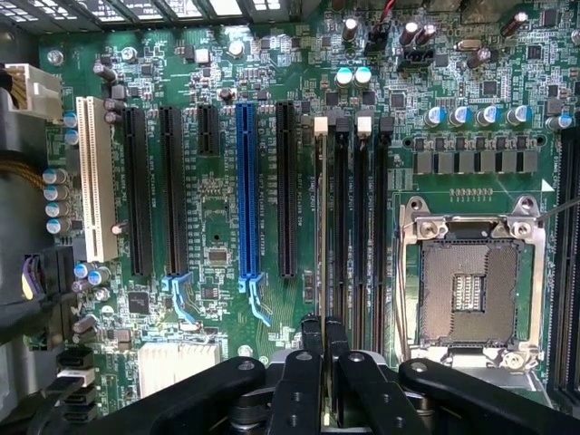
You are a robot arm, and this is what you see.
Operator: If I poke the left side of the ram, as seen in the image, does it move closer to the empty processor socket?
Robot: yes
Operator: Suppose the ram slid a tiny bit right within the picture. Would its on-screen distance from the empty processor socket grow?
Robot: no
